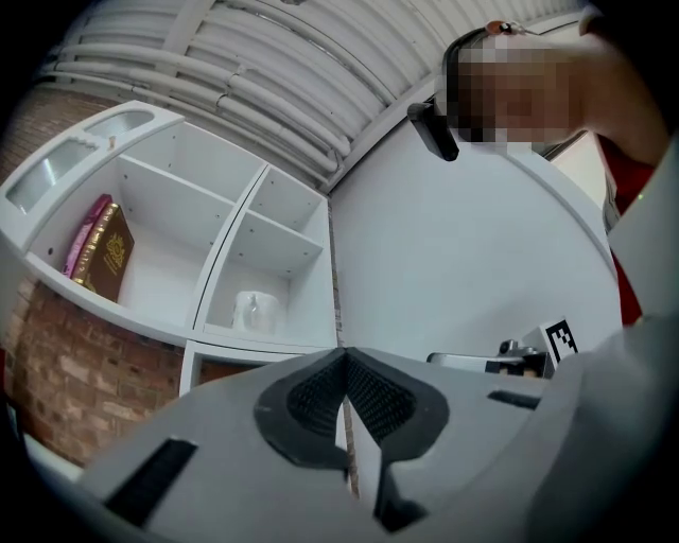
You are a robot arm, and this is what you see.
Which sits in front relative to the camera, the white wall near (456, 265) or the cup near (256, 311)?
In the depth comparison of the white wall near (456, 265) and the cup near (256, 311), the closer one is the cup.
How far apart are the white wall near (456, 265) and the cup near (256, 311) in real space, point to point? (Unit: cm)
A string stretched from the white wall near (456, 265) to the cup near (256, 311) would measure 64.4 centimeters.
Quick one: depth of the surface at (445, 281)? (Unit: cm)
The distance from the camera to the surface at (445, 281) is 53.1 centimeters.
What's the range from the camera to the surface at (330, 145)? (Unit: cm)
The distance from the camera to the surface at (330, 145) is 96.7 centimeters.
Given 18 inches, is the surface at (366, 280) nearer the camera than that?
no
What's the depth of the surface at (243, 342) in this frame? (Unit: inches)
In camera coordinates, the surface at (243, 342) has a depth of 9.3 inches.
